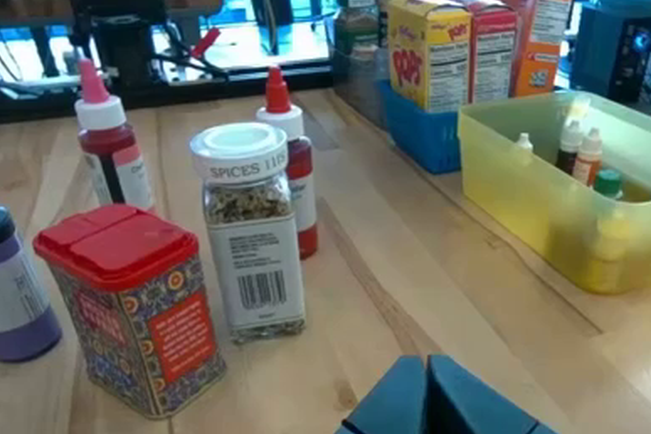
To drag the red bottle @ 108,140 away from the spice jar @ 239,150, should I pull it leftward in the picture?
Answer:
Yes.
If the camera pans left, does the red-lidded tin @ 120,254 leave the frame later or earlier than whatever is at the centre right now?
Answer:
Later.
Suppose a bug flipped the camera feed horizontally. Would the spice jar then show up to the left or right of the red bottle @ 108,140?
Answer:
Left.
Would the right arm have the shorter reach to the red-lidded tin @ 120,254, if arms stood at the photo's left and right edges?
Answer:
No.
